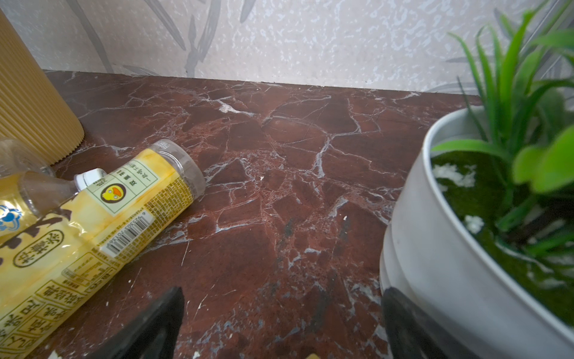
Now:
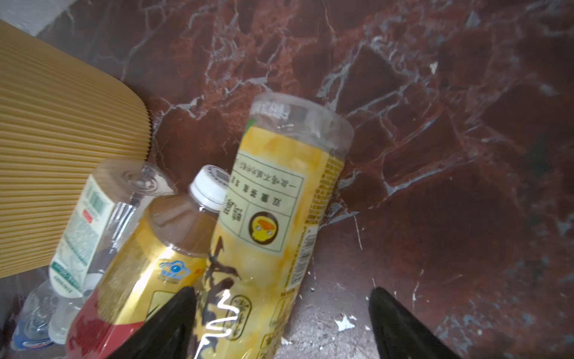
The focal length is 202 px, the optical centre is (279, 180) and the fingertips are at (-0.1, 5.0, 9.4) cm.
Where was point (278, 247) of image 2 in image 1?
[115, 209]
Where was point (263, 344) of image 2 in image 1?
[40, 290]
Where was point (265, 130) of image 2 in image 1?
[151, 149]
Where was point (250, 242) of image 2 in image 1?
[97, 198]
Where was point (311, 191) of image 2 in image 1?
[158, 189]
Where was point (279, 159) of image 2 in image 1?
[149, 163]
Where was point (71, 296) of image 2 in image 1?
out of view
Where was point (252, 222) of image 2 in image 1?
[108, 187]
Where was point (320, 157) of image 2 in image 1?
[173, 173]
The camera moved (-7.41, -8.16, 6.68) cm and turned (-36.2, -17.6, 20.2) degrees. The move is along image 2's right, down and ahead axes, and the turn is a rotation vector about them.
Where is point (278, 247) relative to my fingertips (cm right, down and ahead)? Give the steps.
Match in image 1: (115, 209)
Lens distortion: small
Without the rotation = (115, 209) rotated by (36.2, 17.6, -20.2) degrees = (192, 122)
Shift in y = 122 − 247 = -125 px
Pixels from centre = 122 − 180 = -58 px
Depth = (focal length × move down − pixels from centre × move ahead) / shift = (202 × (-8.16) − (-58) × 6.68) / (-125) = (-1648.32 − (-387.44)) / (-125) = -1260.88 / (-125) = 10.1 cm
Right of the camera ≈ -0.1 cm
Down from the camera ≈ 3.1 cm
From the fingertips = (right, down, depth) − fingertips = (-0.1, 3.1, 10.1) − (-0.1, 5.0, 9.4) = (0.0, -1.9, 0.7) cm
Between the fingers? maybe
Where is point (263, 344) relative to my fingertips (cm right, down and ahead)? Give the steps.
Match in image 1: (40, 290)
Lens distortion: small
Without the rotation = (40, 290) rotated by (36.2, 17.6, -20.2) degrees = (189, 187)
Shift in y = 187 − 344 = -157 px
Pixels from centre = 187 − 180 = 7 px
Depth = (focal length × move down − pixels from centre × move ahead) / shift = (202 × (-8.16) − 7 × 6.68) / (-157) = (-1648.32 − 46.76) / (-157) = -1695.08 / (-157) = 10.8 cm
Right of the camera ≈ -0.8 cm
Down from the camera ≈ 8.2 cm
From the fingertips = (right, down, depth) − fingertips = (-0.8, 8.2, 10.8) − (-0.1, 5.0, 9.4) = (-0.7, 3.2, 1.4) cm
Between the fingers? no
